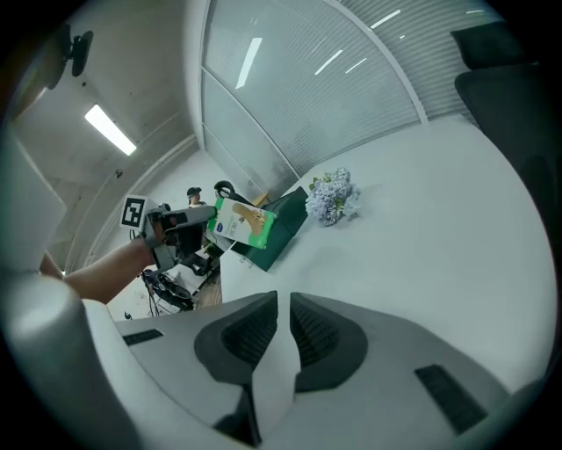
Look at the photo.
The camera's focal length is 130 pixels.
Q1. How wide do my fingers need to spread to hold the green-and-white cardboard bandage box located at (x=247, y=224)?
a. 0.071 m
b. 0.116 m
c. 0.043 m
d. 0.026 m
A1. a

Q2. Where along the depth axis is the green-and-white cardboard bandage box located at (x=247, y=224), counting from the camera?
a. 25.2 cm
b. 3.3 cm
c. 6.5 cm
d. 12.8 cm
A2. a

